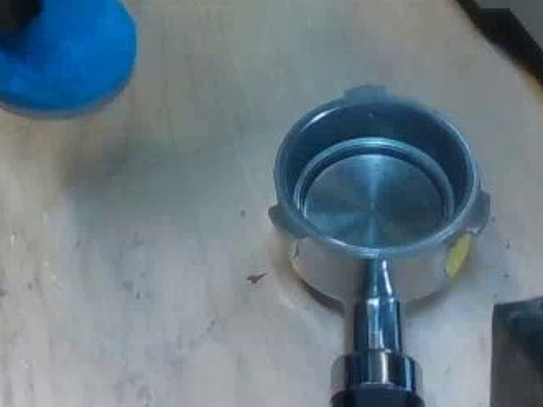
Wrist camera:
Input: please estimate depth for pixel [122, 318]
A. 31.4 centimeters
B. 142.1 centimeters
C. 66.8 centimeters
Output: A.
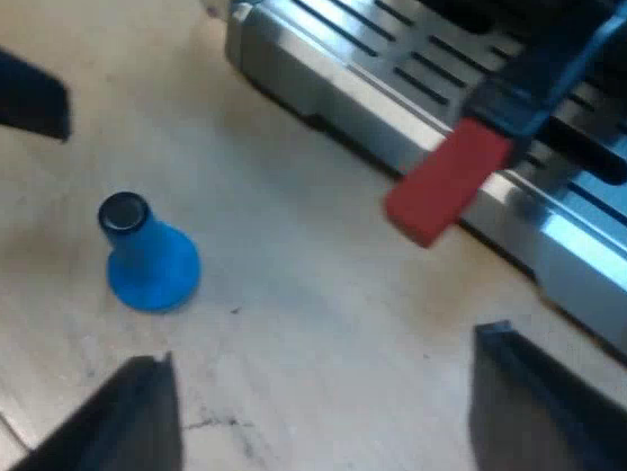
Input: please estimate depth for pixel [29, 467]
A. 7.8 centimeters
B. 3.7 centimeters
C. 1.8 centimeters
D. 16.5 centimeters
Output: A.
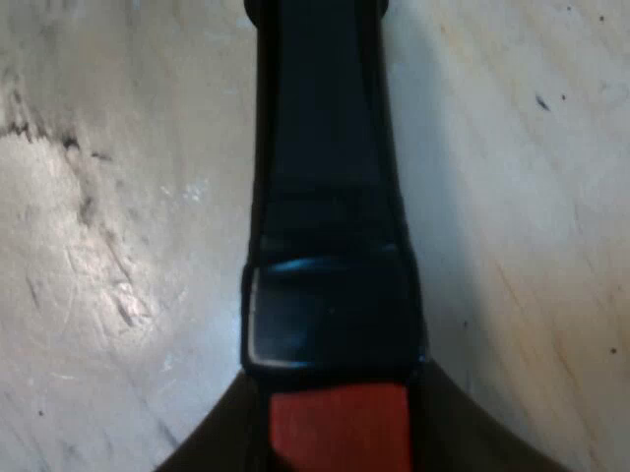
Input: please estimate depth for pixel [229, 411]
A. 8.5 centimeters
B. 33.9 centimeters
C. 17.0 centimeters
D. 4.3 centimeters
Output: A.
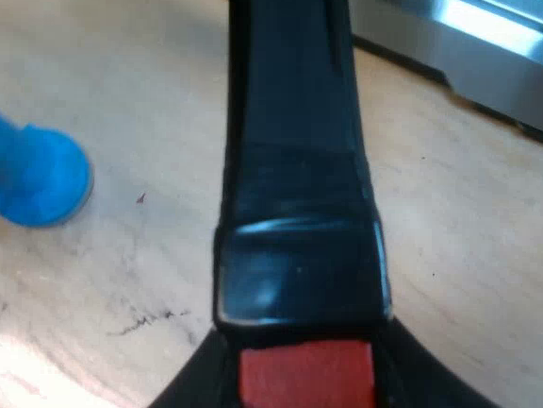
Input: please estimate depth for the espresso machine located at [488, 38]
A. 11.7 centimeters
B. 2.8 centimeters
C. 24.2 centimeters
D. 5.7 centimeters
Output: C.
